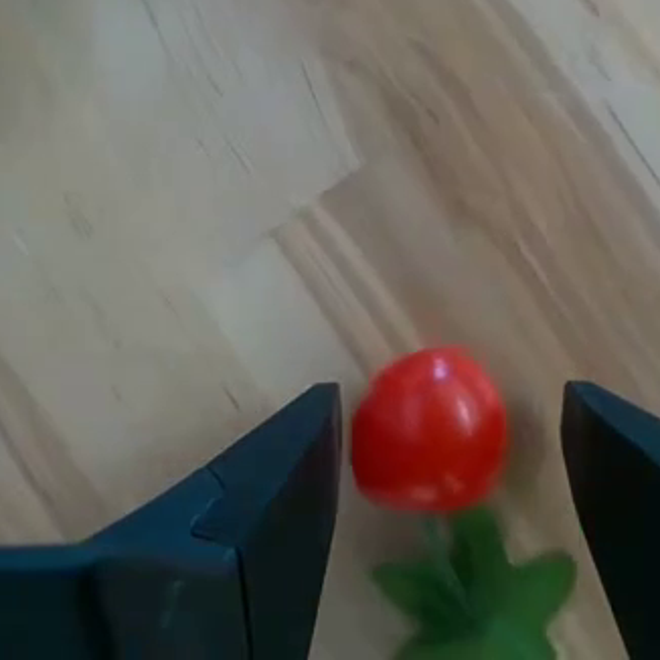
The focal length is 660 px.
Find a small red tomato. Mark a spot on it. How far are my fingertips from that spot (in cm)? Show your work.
Where the fingertips would meet: at (459, 411), depth ≈ 10.9 cm
Small red tomato: at (428, 458), depth ≈ 10.3 cm
Ahead = object depth - fingertip depth = 10.3 - 10.9 = -0.6 cm
Right of the fingertips ≈ -0.5 cm
Down from the fingertips ≈ 0.6 cm
Straight-line distance = sqrt(ahead^2 + right^2 + down^2) = sqrt((-0.6)^2 + (-0.5)^2 + 0.6^2) = 1.0 cm
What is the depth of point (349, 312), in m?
0.118
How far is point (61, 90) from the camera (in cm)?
12.4
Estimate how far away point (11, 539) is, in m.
0.118
